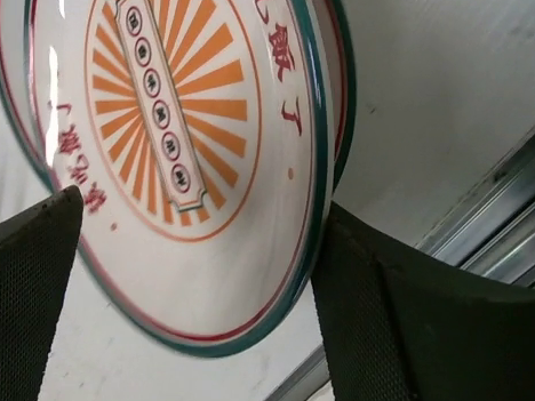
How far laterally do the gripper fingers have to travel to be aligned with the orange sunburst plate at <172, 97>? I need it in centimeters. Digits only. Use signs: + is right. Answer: -1.1
